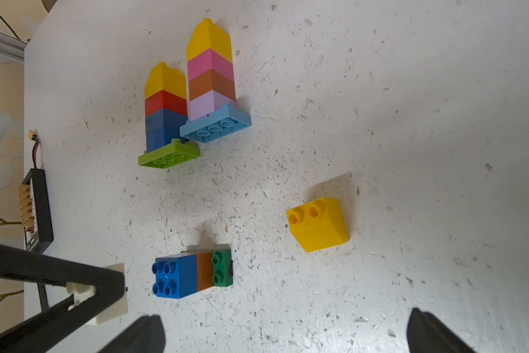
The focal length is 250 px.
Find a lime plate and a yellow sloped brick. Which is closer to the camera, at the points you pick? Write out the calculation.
Lime plate: pixel (167, 156), depth ~ 26.9 cm
Yellow sloped brick: pixel (319, 226), depth ~ 17.5 cm
Compare the depths: 17.5 < 26.9
Closer: yellow sloped brick
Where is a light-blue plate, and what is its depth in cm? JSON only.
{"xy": [216, 125], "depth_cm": 23.9}
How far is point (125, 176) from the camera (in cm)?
35.5
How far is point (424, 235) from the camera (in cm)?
16.9
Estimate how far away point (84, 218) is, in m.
0.405
